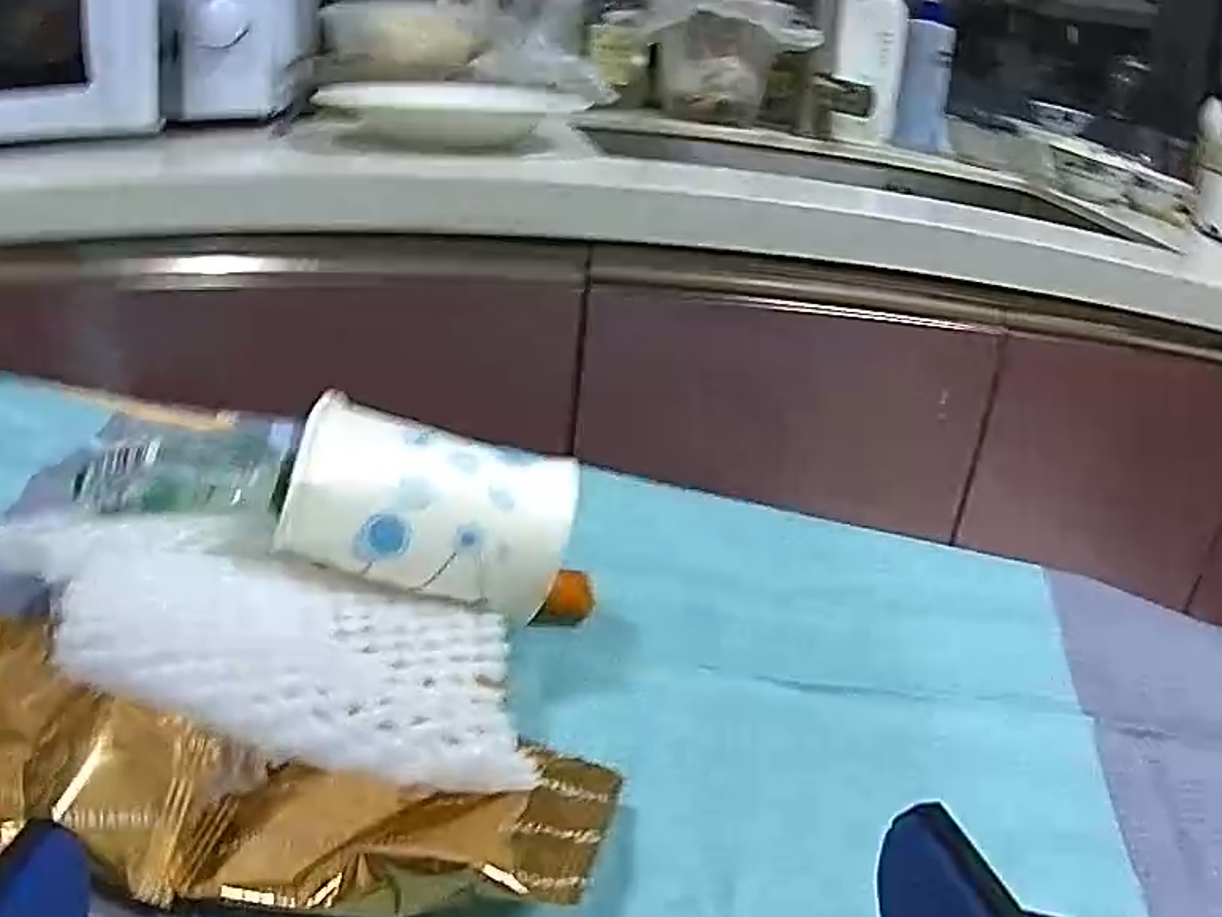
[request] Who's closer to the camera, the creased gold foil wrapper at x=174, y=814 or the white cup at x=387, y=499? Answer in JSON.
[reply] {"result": "creased gold foil wrapper"}
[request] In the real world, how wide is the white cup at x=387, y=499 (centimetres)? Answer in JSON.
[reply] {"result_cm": 4.6}
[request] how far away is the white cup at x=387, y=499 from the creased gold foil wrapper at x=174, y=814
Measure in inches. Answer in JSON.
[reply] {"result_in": 3.8}
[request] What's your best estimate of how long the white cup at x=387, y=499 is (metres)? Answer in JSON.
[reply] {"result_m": 0.077}
